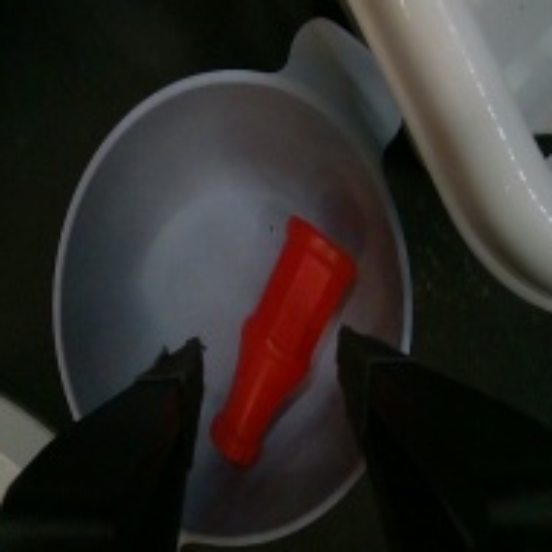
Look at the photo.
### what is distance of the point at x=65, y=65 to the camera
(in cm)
19.7

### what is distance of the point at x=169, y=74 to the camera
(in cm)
19.8

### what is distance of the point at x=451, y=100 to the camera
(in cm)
9.1

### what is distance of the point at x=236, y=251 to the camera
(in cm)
19.2

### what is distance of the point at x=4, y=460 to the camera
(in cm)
17.9

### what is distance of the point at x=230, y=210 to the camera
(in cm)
19.1

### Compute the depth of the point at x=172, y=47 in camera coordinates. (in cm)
19.7

